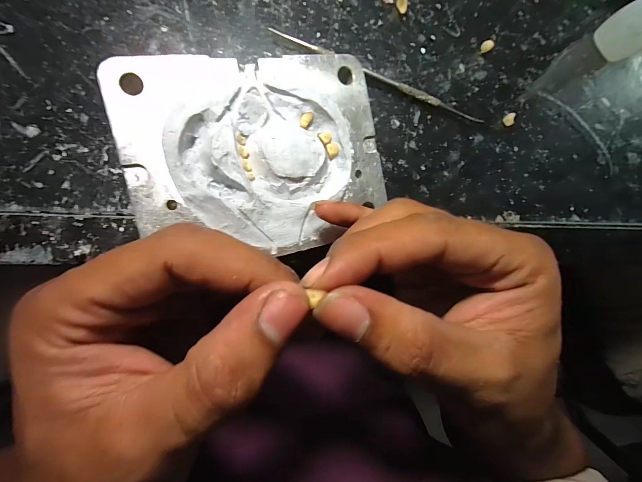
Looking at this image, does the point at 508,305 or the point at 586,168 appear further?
the point at 586,168

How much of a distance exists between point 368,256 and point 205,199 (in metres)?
0.095

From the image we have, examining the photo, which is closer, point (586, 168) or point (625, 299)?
point (586, 168)

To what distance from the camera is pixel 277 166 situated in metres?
0.154

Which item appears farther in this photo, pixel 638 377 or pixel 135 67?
pixel 638 377

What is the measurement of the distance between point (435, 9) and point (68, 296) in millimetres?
291

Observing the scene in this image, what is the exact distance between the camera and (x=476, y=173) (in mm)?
226

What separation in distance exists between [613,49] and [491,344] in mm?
303

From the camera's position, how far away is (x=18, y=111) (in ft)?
0.583

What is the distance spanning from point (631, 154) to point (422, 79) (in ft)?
0.660

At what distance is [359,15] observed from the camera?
0.214 m

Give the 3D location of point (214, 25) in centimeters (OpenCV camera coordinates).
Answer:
(-7.4, -14.9, 19.7)

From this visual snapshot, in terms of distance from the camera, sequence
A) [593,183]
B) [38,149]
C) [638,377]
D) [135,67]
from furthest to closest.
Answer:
[638,377], [593,183], [38,149], [135,67]

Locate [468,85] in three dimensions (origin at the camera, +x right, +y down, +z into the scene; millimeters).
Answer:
(117, -123, 226)

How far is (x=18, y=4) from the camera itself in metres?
0.178

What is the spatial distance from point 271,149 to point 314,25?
123 mm

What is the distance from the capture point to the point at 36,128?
180 mm

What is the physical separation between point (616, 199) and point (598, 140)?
53 millimetres

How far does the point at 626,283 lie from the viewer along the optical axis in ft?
1.832

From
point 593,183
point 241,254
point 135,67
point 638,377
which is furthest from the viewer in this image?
point 638,377

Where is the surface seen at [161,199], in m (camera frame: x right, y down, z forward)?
(-0.079, -0.020, 0.140)

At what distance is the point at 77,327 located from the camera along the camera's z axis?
0.081 m

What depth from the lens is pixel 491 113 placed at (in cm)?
22.8
